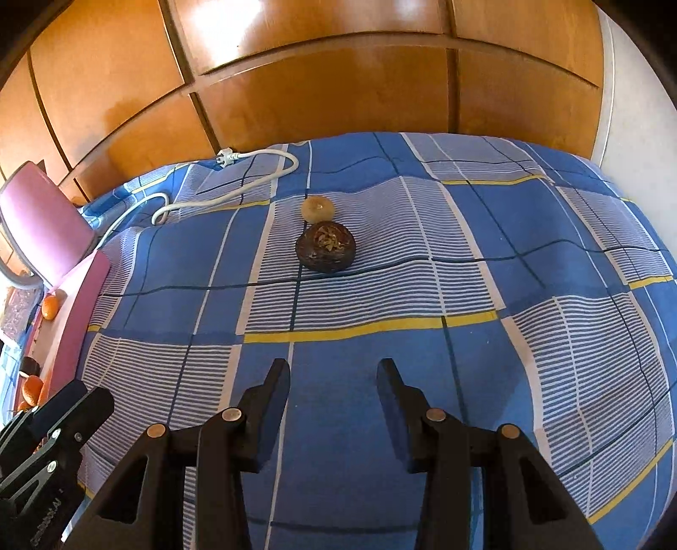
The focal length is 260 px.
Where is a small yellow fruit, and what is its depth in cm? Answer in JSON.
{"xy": [316, 209], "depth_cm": 20.2}
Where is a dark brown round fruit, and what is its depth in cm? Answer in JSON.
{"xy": [325, 247], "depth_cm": 17.0}
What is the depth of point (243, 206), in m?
0.251
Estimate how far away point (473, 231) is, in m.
0.181
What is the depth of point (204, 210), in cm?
25.6
